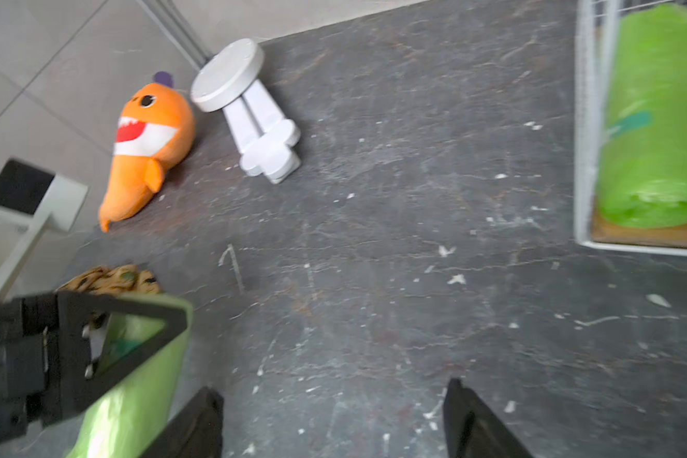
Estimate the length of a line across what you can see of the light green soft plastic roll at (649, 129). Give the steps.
Real size ≈ 13.3 cm
Edges: (633, 13), (664, 226)
Size in pixels = √((664 - 633)² + (226 - 13)²) = 215 px
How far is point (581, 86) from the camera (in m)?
0.290
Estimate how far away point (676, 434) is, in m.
0.171
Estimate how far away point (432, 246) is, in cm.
28.2
